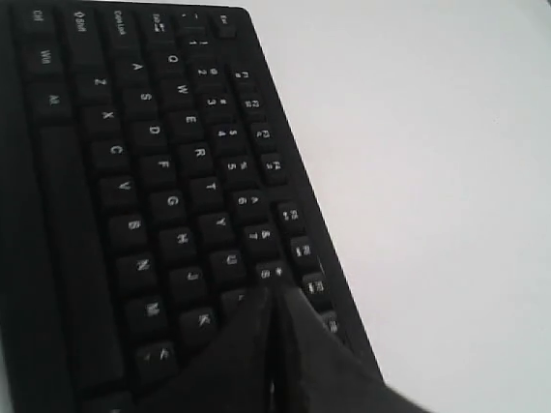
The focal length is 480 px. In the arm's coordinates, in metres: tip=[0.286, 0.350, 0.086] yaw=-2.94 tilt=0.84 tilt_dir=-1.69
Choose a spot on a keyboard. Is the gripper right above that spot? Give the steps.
Keyboard: at (148, 192)
Going straight down, the gripper lands at: (189, 380)
Gap right in the image ≈ -0.029 m
Gap up in the image ≈ 0.075 m
Image right, in the arm's axes = (cos(yaw), sin(yaw)) = (cos(-2.94), sin(-2.94)) = (-0.980, -0.200)
Image up, in the arm's axes = (-sin(yaw), cos(yaw)) = (0.200, -0.980)
Move = gap right × image right + gap up × image up = -0.029 × (-0.980, -0.200) + 0.075 × (0.200, -0.980) = (0.043, -0.068) m
Target = tip + move = (0.286, 0.350) + (0.043, -0.068) = (0.329, 0.282) m
Distance to move = √(0.043² + (-0.068)²) = 0.080 m
Lined up (within 0.02 m)? 0.080 ≥ 0.02, so no
